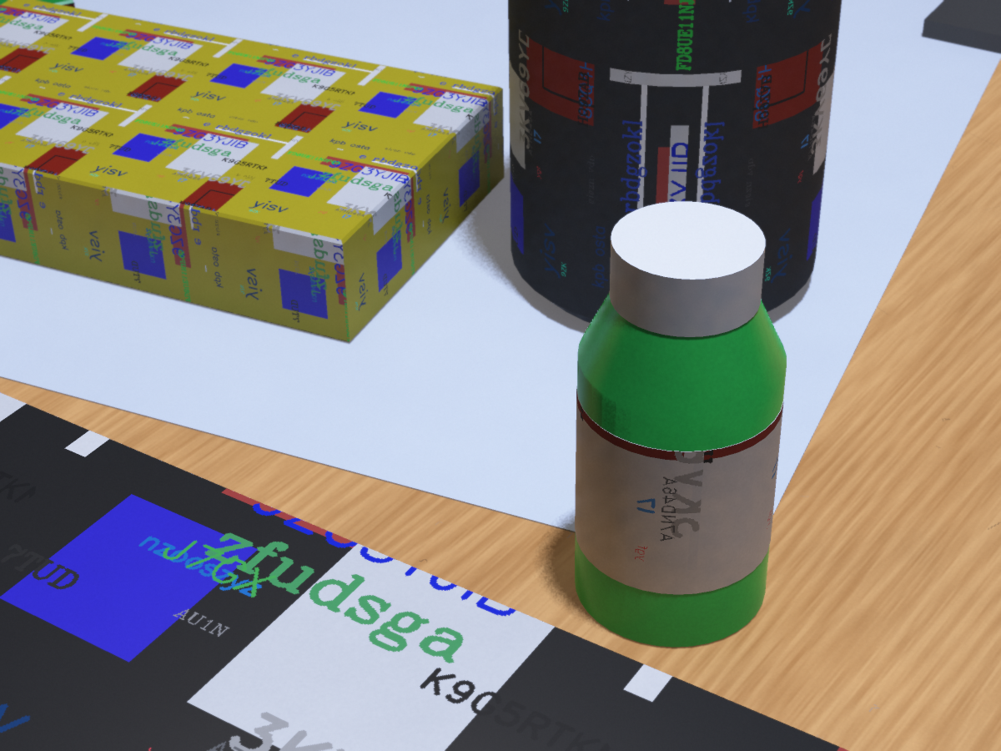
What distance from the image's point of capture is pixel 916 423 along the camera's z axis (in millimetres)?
445

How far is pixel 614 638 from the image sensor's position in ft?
1.256

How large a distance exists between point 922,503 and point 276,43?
320 mm

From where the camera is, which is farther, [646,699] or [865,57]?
[865,57]

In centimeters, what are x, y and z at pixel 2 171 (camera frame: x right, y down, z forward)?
(-13.9, -5.7, 49.8)

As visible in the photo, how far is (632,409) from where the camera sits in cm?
34.8

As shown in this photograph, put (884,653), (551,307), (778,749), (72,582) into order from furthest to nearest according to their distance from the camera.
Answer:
1. (551,307)
2. (884,653)
3. (72,582)
4. (778,749)

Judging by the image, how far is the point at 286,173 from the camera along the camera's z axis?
490 millimetres

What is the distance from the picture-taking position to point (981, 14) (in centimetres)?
63.4

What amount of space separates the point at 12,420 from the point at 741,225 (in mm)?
152

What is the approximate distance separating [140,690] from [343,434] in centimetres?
15.2

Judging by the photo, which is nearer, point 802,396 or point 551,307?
point 802,396

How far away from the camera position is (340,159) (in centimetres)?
49.6

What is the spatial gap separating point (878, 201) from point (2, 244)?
26.0cm

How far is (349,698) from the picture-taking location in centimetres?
29.6

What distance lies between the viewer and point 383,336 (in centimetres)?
48.0

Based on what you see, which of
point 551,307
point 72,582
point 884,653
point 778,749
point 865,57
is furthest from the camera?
point 865,57

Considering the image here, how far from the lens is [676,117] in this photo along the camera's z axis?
435mm

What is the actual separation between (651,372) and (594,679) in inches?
2.79

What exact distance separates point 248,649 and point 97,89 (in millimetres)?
277

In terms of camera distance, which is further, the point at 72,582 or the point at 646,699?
the point at 72,582

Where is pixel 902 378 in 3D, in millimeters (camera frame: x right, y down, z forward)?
(104, 1, 461)

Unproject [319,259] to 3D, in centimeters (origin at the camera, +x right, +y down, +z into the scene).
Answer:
(-4.7, -3.0, 46.6)
